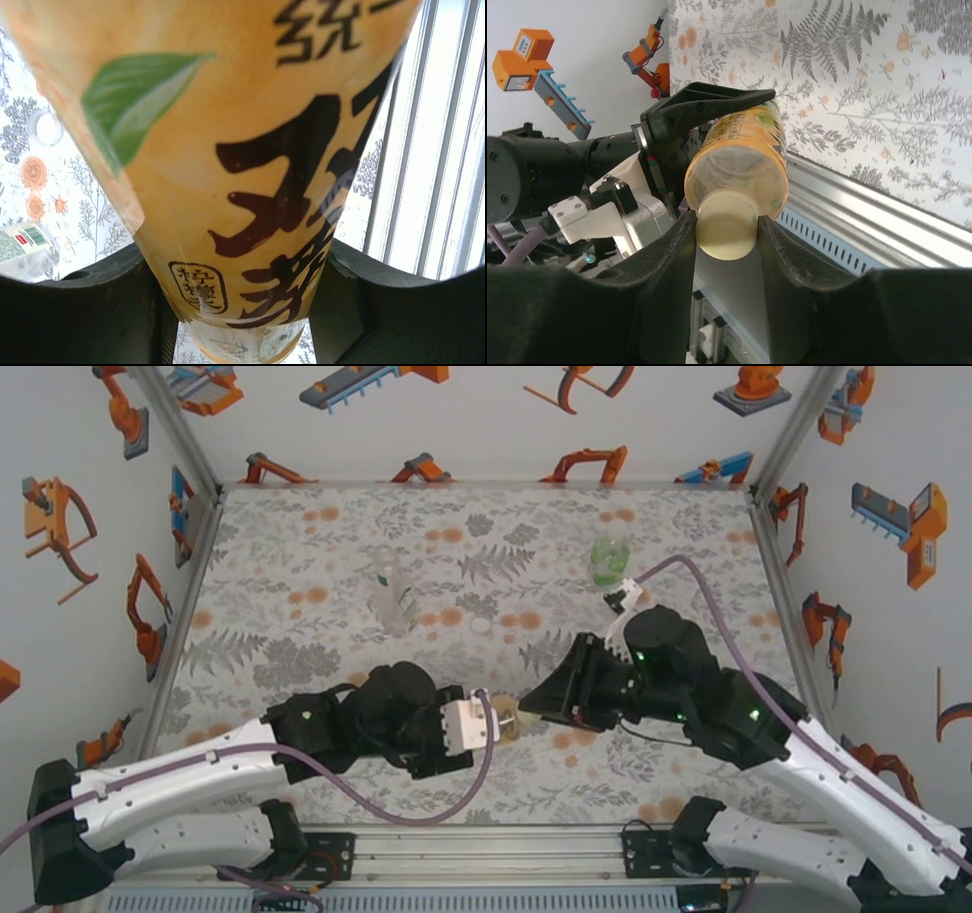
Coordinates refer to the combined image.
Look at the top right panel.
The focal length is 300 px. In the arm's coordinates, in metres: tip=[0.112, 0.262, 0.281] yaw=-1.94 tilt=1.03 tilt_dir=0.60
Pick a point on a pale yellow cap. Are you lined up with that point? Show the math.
Pale yellow cap: at (726, 231)
Going straight down, the gripper lands at: (786, 199)
Offset right in the picture ≈ 0.010 m, after correcting for the viewing angle (in raw pixels, the point is left of the landing spot)
Offset up in the picture ≈ 0.000 m
Picture right, in the arm's axes = (cos(yaw), sin(yaw)) = (cos(-1.94), sin(-1.94)) = (-0.361, -0.933)
Picture up, in the arm's axes = (-sin(yaw), cos(yaw)) = (0.933, -0.361)
Move = offset right * picture right + offset up * picture up = 0.010 * (-0.361, -0.933) + 0.000 * (0.933, -0.361) = (-0.004, -0.009) m
New position = tip + move = (0.112, 0.262) + (-0.004, -0.009) = (0.108, 0.253) m
Length of the move = sqrt((-0.004)^2 + (-0.009)^2) = 0.010 m
Lined up (within 0.02 m)? 0.010 < 0.02, so yes
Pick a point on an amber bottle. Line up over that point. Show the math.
Amber bottle: at (740, 163)
Going straight down, the gripper lands at: (786, 199)
Offset right in the picture ≈ -0.019 m
Offset up in the picture ≈ 0.021 m
Picture right, in the arm's axes = (cos(yaw), sin(yaw)) = (cos(-1.94), sin(-1.94)) = (-0.361, -0.933)
Picture up, in the arm's axes = (-sin(yaw), cos(yaw)) = (0.933, -0.361)
Move = offset right * picture right + offset up * picture up = -0.019 * (-0.361, -0.933) + 0.021 * (0.933, -0.361) = (0.026, 0.010) m
New position = tip + move = (0.112, 0.262) + (0.026, 0.010) = (0.138, 0.272) m
Length of the move = sqrt(0.026^2 + 0.010^2) = 0.028 m
Lined up to begin with (within 0.02 m)? 0.028 >= 0.02, so no
